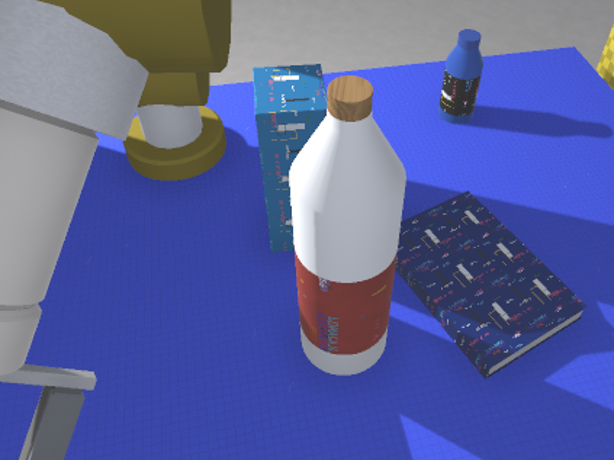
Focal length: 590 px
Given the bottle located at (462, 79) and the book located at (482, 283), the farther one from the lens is the bottle.
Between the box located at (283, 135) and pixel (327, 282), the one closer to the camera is pixel (327, 282).
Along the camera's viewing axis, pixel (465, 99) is 80.5 cm out.
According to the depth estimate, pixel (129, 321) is 64.4 cm from the camera.
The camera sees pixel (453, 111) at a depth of 82.3 cm.
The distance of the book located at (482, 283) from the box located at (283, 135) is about 26.5 cm.
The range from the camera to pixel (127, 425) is 57.1 cm.
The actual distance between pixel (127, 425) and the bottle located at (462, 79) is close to 57.3 cm.
